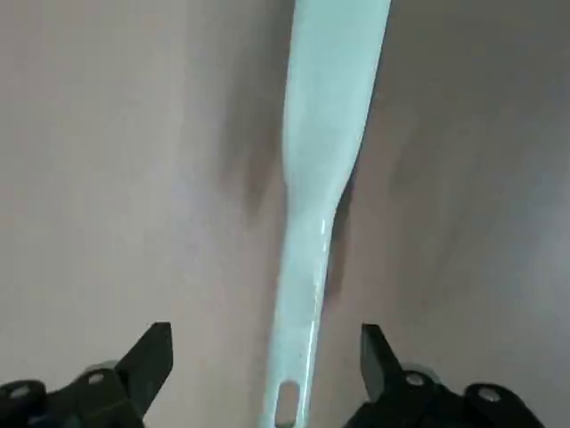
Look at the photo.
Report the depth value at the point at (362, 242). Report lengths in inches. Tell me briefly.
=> 8.6 inches from the camera.
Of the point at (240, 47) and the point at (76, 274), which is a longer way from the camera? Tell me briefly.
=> The point at (76, 274) is the more distant one.
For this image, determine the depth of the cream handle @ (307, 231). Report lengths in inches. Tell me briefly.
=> Its depth is about 7.6 inches.
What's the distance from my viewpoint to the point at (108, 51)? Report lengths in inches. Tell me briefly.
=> 7.4 inches.
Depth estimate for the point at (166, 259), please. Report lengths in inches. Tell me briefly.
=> Looks like 9.0 inches.
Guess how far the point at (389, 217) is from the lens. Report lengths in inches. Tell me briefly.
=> 8.3 inches from the camera.
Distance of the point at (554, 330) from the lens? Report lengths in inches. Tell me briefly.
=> It's roughly 9.2 inches from the lens.
